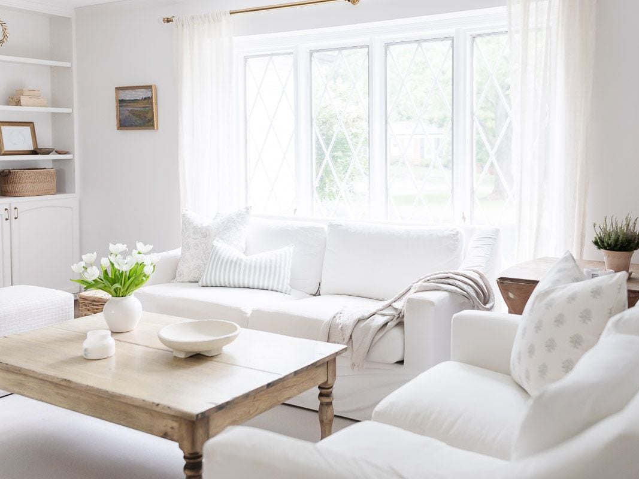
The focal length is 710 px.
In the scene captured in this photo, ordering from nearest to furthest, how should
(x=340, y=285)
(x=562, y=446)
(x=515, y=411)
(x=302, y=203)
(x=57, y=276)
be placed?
(x=562, y=446) < (x=515, y=411) < (x=340, y=285) < (x=302, y=203) < (x=57, y=276)

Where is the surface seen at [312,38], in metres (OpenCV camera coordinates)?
(-0.04, -1.34, 4.75)

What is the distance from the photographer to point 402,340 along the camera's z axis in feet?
10.6

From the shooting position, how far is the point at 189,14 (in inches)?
202

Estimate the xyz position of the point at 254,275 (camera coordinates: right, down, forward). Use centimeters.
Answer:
(-38, 21, 412)

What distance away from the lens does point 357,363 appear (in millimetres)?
3248

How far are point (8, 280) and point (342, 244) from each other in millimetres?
2917

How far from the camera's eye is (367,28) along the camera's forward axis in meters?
4.49

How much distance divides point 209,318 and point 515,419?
82.8 inches

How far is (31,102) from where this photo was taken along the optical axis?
561 centimetres

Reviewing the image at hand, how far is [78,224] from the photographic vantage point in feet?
19.5

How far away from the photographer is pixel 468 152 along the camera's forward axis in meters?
4.29

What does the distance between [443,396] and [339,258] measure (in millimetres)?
1857

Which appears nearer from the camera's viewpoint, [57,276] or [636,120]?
[636,120]

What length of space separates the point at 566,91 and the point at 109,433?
9.23 ft

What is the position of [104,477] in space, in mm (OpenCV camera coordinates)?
(-848, 939, 2812)

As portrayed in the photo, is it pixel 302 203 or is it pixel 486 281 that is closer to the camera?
pixel 486 281

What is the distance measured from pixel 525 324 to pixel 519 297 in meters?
0.95

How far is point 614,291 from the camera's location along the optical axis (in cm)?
201

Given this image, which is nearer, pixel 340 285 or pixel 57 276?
pixel 340 285

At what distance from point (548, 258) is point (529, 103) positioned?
0.85 m

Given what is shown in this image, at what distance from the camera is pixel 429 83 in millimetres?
4388

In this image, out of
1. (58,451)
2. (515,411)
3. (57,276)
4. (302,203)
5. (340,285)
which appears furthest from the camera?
(57,276)
